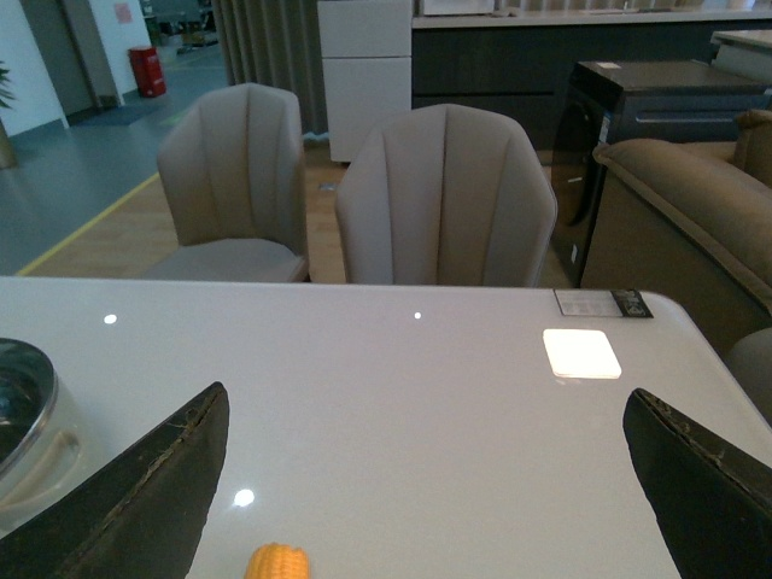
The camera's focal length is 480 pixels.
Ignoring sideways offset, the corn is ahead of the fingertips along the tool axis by six inches.
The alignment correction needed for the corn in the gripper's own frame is four inches left and twelve inches down.
